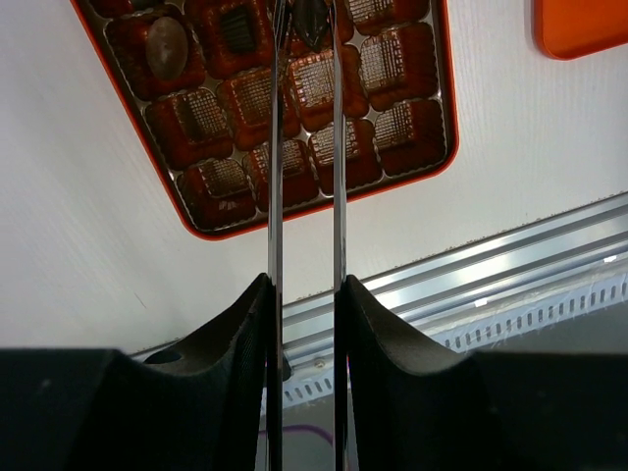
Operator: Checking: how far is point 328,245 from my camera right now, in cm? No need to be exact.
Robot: 33 cm
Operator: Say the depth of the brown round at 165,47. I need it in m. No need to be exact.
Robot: 0.22 m
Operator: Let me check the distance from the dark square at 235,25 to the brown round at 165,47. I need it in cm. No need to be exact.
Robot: 4 cm
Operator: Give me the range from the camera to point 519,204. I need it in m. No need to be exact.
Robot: 0.33 m
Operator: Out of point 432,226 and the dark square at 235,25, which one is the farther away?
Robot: point 432,226
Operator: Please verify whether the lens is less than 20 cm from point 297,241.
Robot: no
